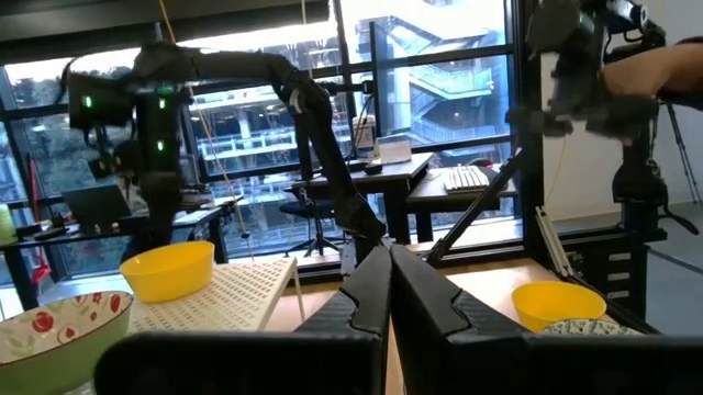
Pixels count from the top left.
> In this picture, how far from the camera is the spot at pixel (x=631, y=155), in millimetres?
Roughly 765mm.
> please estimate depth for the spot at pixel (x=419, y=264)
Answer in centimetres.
Roughly 8.8cm.
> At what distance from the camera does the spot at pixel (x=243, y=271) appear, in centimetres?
Roughly 52.7cm.
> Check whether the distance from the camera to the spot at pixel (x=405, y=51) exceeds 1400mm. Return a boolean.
True
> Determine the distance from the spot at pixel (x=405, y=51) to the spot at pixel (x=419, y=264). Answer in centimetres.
Roughly 336.4cm.
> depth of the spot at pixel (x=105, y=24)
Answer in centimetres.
Roughly 287.4cm.
